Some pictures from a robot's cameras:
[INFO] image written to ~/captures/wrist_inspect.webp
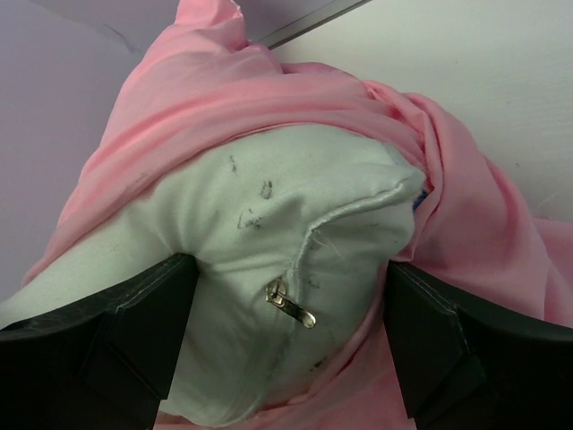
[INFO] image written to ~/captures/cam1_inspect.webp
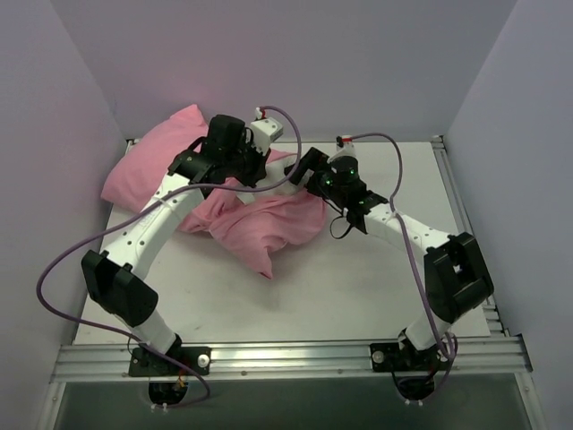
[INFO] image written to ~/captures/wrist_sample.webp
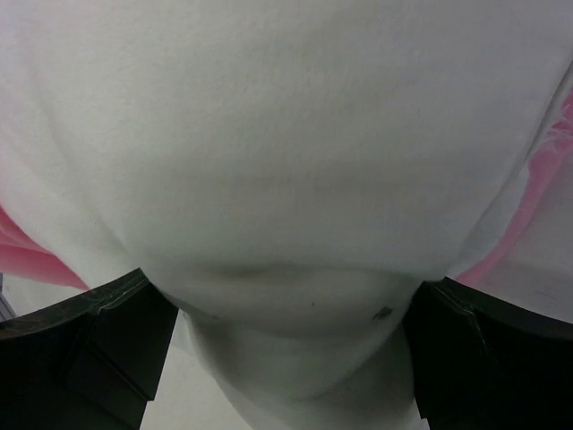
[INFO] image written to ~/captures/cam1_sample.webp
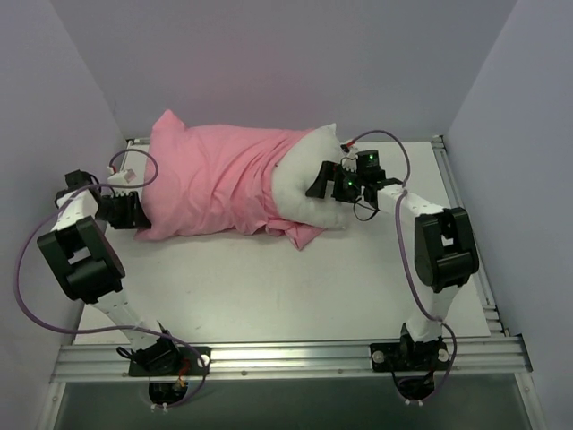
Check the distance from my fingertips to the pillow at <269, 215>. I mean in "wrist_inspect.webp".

4.4 cm.

